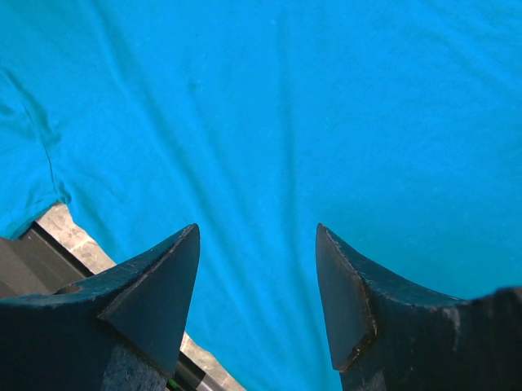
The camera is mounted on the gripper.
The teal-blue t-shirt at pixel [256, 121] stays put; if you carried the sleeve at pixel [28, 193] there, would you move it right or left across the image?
right

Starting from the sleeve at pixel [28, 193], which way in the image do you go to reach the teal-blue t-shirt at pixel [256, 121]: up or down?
up

